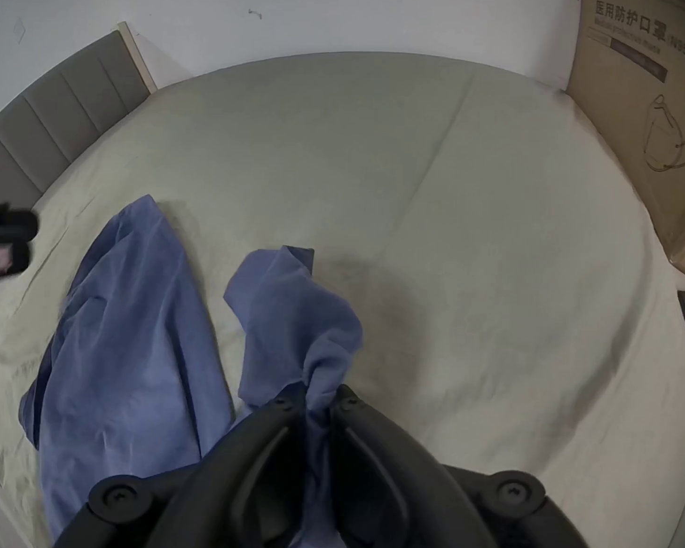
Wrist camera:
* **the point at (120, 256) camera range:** 20.0 cm
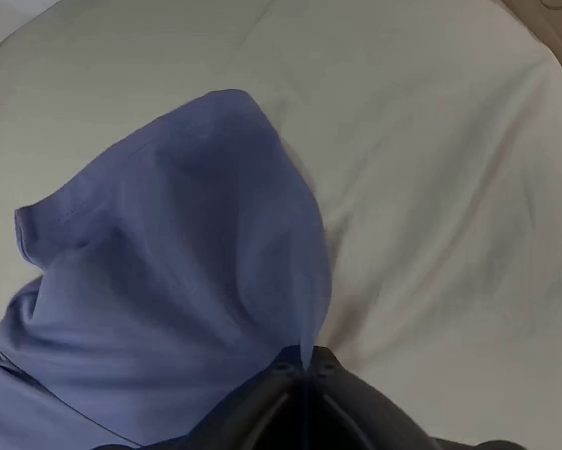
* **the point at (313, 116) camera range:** 15.4 cm
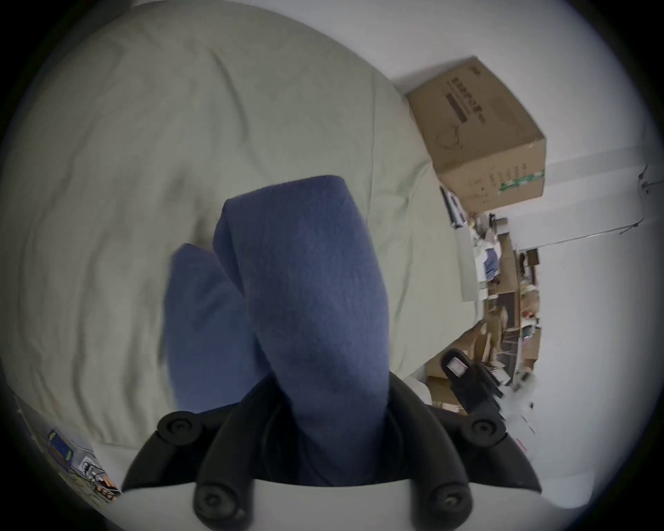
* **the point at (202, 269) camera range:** 14.8 cm
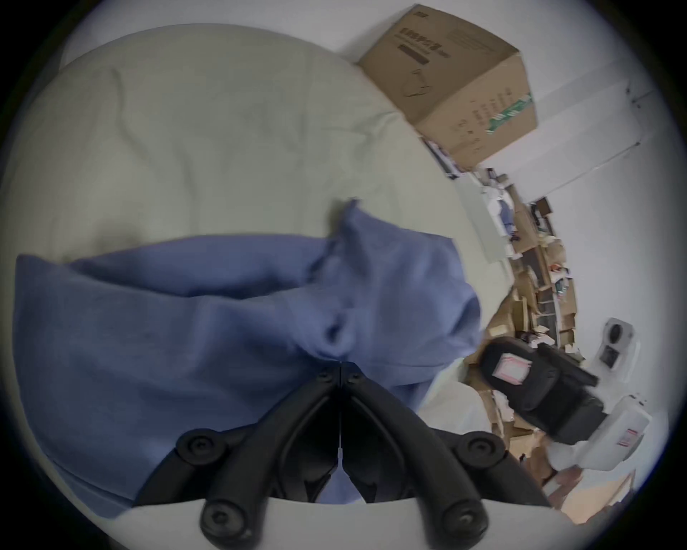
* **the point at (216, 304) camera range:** 9.2 cm
